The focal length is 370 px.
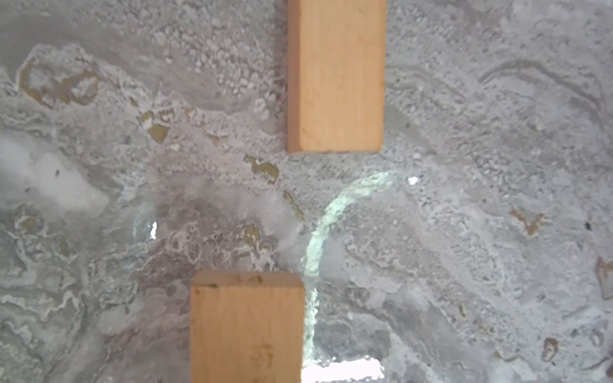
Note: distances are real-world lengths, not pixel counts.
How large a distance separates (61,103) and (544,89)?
0.511 feet

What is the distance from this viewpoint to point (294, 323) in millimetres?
76

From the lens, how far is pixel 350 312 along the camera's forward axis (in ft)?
0.411

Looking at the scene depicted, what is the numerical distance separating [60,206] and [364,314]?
102 millimetres

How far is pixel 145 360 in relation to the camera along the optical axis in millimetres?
105

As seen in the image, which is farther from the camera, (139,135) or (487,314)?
(487,314)

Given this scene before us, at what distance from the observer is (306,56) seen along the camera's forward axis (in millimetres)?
105

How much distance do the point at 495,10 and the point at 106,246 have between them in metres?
0.142

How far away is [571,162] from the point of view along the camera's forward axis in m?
0.150

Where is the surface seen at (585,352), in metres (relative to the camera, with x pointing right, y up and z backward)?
(0.105, -0.059, -0.156)

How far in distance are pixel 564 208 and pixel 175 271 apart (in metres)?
0.138

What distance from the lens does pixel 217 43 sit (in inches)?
4.38

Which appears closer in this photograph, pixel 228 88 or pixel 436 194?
pixel 228 88

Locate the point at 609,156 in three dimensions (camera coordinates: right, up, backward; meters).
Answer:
(0.106, 0.010, -0.155)

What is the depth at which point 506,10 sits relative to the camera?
0.460 feet

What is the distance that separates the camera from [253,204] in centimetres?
11.5

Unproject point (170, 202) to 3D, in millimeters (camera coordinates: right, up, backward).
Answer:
(-42, -3, -107)

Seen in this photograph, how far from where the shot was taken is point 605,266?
15.7 centimetres

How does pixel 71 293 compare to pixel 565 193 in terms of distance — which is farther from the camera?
pixel 565 193

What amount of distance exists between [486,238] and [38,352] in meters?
0.151
